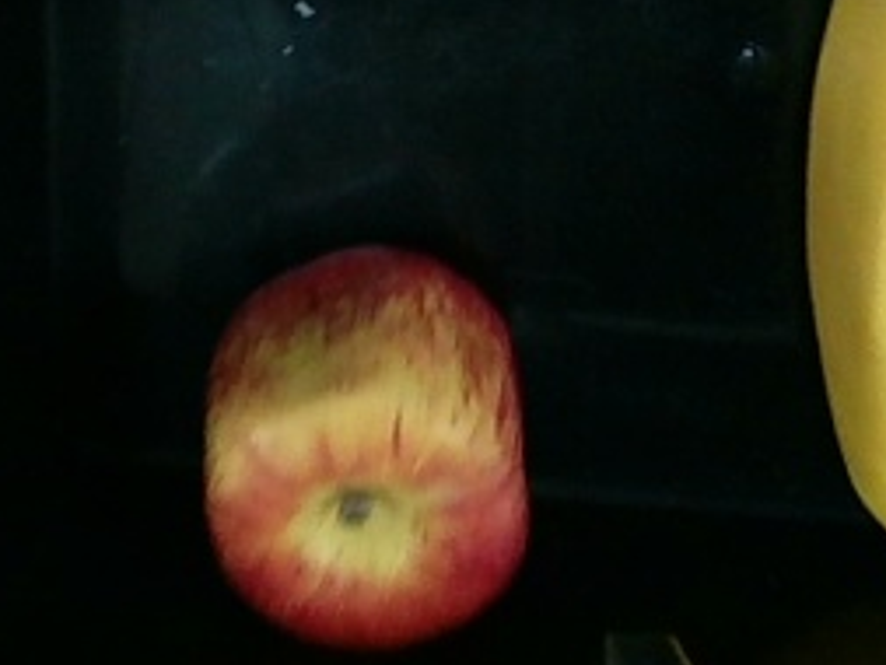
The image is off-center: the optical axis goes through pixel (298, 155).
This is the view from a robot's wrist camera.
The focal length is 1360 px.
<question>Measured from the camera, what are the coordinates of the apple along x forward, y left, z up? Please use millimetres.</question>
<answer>(251, -13, -53)</answer>
